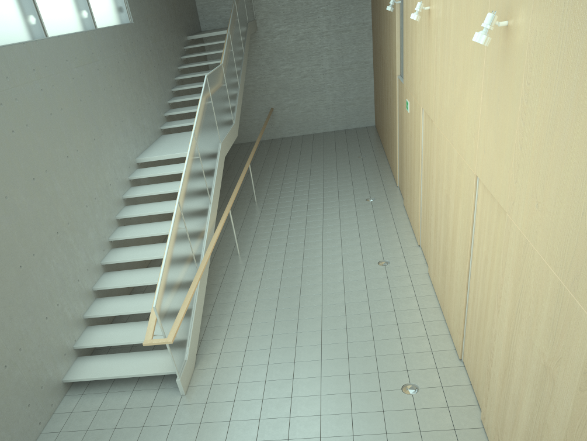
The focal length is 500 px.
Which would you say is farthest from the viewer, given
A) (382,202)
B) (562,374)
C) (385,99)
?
(385,99)

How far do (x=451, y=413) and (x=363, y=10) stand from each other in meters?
13.2

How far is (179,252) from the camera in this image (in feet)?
20.0

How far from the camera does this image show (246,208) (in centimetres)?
1117

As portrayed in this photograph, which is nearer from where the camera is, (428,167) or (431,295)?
(431,295)

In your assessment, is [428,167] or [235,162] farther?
[235,162]

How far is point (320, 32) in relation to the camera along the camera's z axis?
15854 mm

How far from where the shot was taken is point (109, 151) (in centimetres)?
839

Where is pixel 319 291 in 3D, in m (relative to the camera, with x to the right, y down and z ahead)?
(0.39, 1.01, 7.30)

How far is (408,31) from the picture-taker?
8560 mm

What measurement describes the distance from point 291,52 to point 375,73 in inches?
97.8

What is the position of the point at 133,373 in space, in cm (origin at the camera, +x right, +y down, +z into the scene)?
(-191, 176, 567)

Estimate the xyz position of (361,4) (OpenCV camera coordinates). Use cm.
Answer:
(182, -550, 1558)

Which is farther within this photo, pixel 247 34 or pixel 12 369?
pixel 247 34

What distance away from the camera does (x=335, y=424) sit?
464cm

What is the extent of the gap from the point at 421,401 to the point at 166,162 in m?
7.95

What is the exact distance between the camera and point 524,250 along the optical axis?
337cm

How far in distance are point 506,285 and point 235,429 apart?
292cm

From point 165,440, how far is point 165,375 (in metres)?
1.18

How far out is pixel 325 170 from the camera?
12958 millimetres

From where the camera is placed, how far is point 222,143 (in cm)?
929

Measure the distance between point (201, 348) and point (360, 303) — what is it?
7.39ft

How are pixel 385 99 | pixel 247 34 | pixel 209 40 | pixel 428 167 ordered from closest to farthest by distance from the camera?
pixel 428 167 → pixel 385 99 → pixel 247 34 → pixel 209 40
